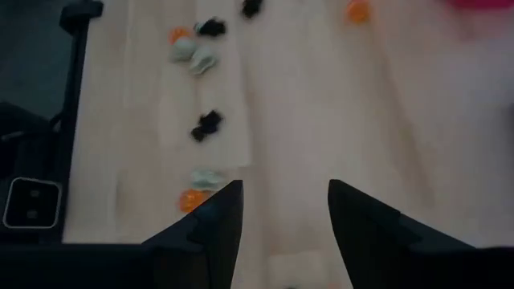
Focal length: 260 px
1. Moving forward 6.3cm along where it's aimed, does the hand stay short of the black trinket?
yes
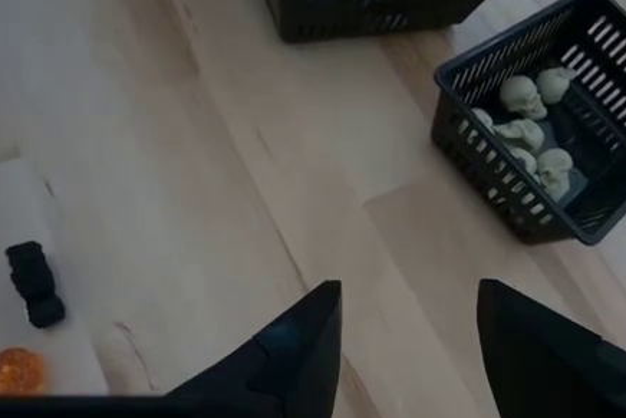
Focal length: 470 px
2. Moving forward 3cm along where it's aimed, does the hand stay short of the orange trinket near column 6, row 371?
yes
